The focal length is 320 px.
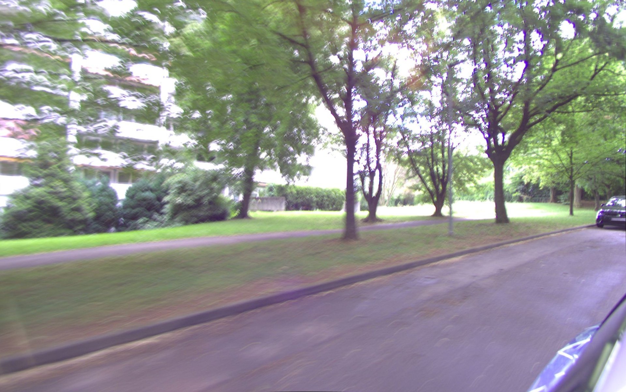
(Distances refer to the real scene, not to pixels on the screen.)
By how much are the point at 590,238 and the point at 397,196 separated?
61811mm

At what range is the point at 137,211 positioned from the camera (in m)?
20.2

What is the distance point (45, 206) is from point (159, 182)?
22.0 feet

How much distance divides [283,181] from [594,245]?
18.8 m

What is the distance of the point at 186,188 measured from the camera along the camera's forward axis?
20336 millimetres

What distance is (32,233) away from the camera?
15587mm

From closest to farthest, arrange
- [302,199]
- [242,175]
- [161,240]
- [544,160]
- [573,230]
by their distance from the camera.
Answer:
[161,240] < [573,230] < [242,175] < [544,160] < [302,199]

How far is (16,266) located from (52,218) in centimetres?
1007

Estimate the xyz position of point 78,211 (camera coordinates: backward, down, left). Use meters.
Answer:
(-17.68, 1.03, 12.58)

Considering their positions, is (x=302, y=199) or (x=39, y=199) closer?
(x=39, y=199)

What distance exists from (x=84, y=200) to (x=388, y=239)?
17.2 meters

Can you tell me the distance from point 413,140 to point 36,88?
22.8 m

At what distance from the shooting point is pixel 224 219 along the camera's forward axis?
21786mm

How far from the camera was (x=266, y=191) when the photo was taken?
105ft

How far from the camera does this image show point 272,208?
93.7ft

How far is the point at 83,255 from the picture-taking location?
896cm

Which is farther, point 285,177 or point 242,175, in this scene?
point 285,177

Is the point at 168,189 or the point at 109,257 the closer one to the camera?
the point at 109,257

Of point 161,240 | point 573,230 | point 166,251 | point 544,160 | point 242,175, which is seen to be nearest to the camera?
point 166,251

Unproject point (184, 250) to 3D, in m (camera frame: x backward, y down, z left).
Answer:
(-9.26, 1.59, 3.55)

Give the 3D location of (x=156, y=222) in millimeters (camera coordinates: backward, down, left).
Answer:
(-21297, 1888, 9985)

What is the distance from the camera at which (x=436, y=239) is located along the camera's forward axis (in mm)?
9829

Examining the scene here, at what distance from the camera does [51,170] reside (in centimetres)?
1649
